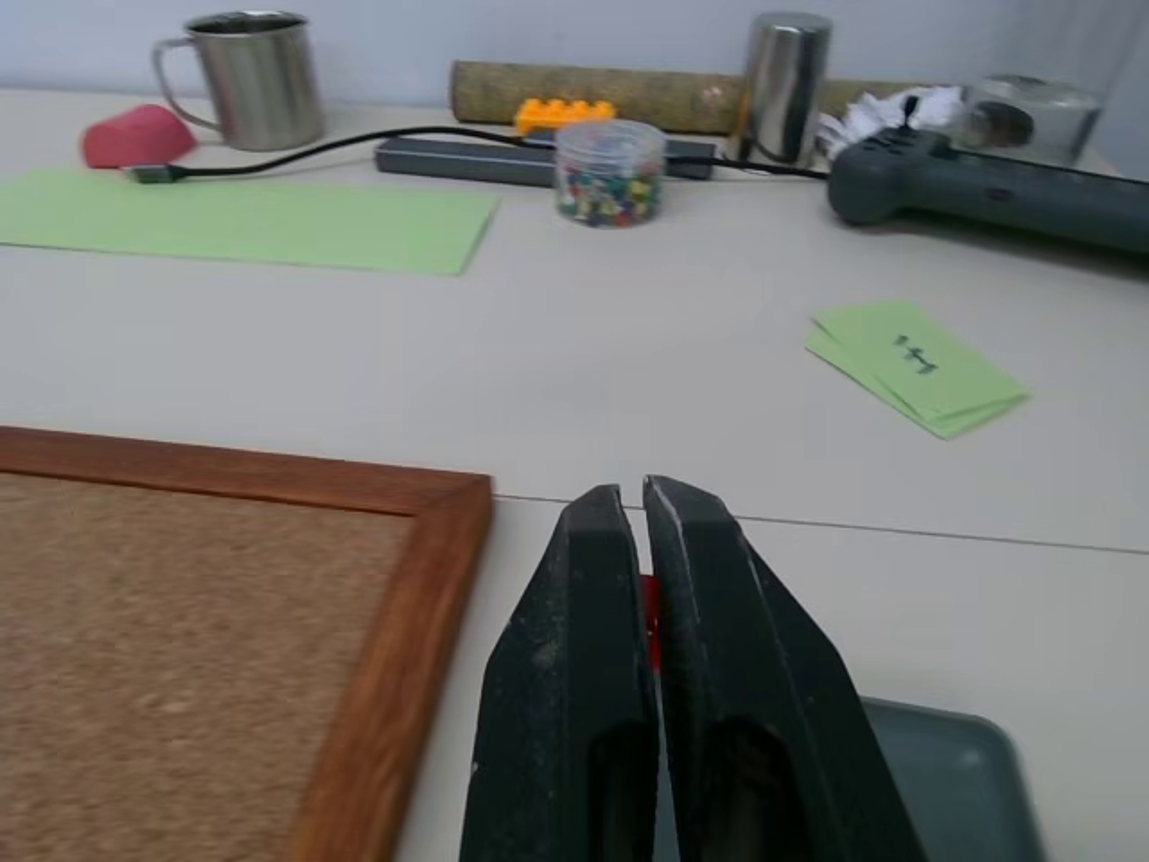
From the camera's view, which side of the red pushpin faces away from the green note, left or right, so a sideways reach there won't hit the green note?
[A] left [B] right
[A] left
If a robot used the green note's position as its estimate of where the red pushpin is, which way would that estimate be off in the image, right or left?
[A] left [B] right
[B] right
